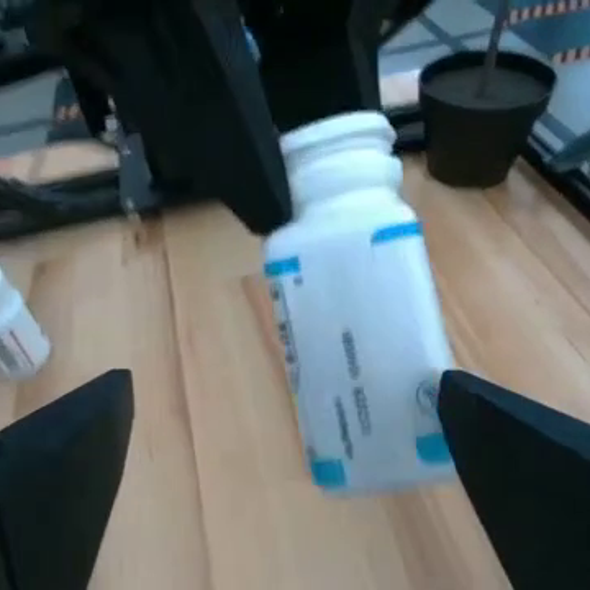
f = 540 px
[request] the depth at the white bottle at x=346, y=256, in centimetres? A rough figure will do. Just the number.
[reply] 12
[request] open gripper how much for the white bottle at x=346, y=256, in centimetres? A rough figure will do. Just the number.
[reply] 4
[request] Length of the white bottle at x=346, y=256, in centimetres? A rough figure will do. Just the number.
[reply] 8
